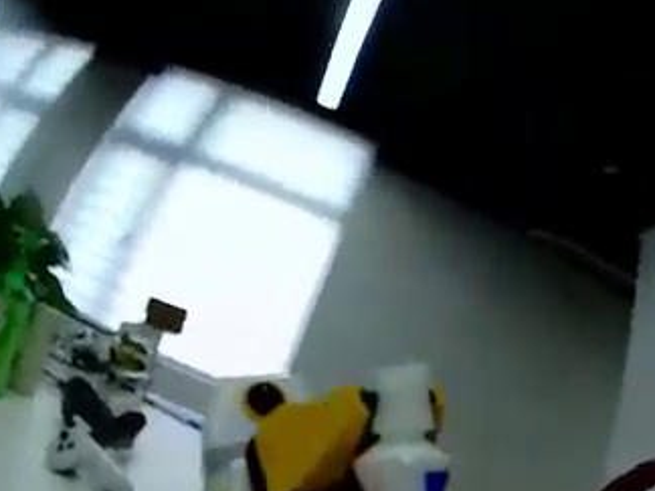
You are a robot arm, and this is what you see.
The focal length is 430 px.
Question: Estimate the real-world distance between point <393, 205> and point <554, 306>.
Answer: 1.34 m

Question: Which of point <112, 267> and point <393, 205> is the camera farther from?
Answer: Point <393, 205>

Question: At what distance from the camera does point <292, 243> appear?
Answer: 2.53 m

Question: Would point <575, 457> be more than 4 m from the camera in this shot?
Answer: No

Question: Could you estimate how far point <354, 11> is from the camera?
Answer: 1.80 m

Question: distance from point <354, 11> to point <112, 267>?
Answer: 1.89 m

